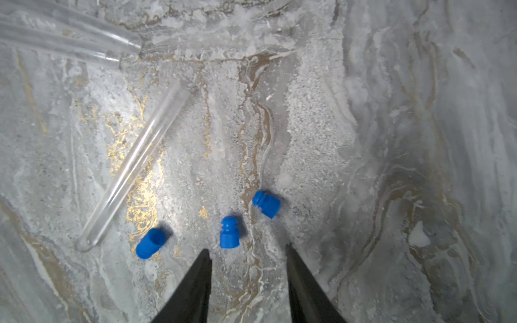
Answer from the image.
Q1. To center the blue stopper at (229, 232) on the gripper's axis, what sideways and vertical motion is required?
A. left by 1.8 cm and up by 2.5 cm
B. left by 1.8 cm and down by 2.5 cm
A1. B

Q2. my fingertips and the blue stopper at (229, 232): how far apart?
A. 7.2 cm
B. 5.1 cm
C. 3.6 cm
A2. B

